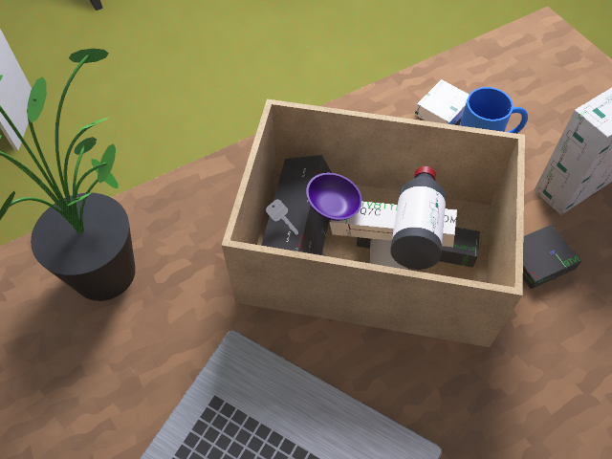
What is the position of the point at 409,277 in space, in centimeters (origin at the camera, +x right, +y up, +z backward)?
(13.0, -6.0, -78.5)

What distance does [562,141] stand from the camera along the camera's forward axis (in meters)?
0.943

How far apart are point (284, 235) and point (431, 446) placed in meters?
0.351

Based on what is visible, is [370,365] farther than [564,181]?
No

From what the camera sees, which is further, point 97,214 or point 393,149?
point 393,149

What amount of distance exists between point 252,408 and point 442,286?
305mm

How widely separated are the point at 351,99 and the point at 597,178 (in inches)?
17.55

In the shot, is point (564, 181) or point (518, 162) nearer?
point (518, 162)

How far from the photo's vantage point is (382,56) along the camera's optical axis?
2538 millimetres

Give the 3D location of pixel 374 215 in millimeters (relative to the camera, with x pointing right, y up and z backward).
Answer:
(99, 20, -910)

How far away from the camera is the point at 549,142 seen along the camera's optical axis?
3.651ft

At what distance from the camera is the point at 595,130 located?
879 millimetres

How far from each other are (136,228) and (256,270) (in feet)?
0.922

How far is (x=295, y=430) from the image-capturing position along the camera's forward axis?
2.752ft

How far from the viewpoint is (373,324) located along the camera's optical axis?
0.923 metres

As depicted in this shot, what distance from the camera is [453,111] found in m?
1.116

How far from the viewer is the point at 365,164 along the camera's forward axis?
1.016 meters
